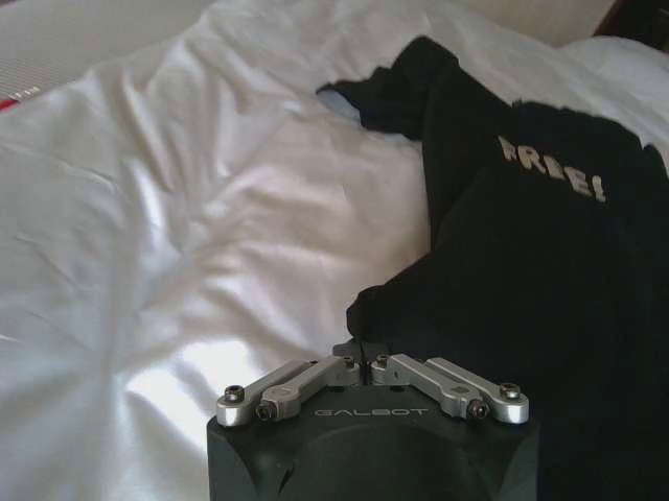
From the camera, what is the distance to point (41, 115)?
29.5 cm

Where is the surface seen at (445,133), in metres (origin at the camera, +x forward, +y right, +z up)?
(0.456, 0.121, 0.138)

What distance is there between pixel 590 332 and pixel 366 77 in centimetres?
43.5

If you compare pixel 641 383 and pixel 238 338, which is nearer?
pixel 238 338

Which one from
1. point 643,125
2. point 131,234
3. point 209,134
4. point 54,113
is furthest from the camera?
point 643,125

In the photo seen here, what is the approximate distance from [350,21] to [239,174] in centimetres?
59.9

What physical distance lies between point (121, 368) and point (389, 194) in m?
0.244

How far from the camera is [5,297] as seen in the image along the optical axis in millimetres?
193

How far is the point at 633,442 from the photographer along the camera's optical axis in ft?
0.864

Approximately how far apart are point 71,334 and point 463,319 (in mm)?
230

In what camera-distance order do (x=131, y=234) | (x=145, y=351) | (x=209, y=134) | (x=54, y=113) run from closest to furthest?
(x=145, y=351), (x=131, y=234), (x=54, y=113), (x=209, y=134)

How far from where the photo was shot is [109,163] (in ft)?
0.927

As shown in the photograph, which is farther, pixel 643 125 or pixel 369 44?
pixel 643 125

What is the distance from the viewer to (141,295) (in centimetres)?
26.4

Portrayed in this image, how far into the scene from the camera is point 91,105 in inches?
12.74

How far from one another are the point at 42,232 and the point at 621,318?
16.04 inches

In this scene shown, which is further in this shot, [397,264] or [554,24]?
[554,24]

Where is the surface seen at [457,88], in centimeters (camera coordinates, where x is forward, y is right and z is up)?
(54.8, 16.1, 22.6)

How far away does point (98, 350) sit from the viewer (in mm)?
221

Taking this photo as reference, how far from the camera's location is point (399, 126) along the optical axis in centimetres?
47.8

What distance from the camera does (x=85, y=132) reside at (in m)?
0.295

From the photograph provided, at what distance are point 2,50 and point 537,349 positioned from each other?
92.4 cm

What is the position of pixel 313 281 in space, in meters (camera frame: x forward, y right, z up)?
(0.276, -0.016, -0.017)
